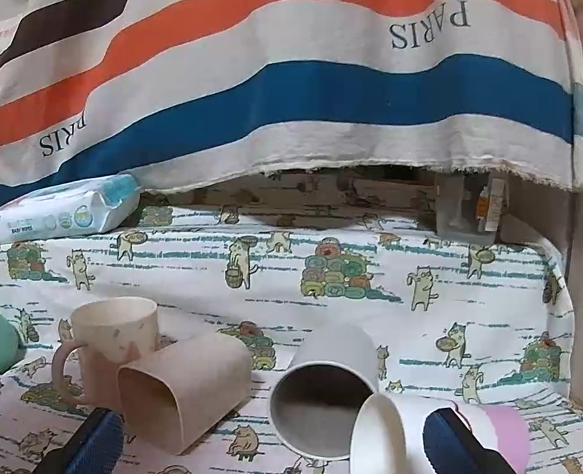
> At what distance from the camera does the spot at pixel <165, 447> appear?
Its depth is about 9.1 inches.
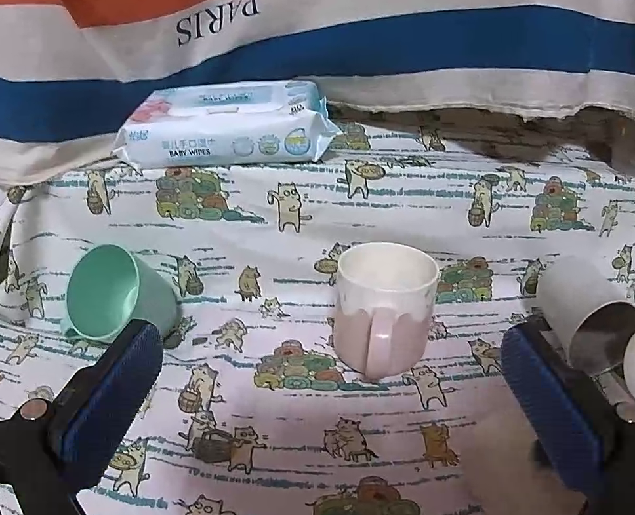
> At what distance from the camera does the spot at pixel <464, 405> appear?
Its depth is about 11.6 inches.
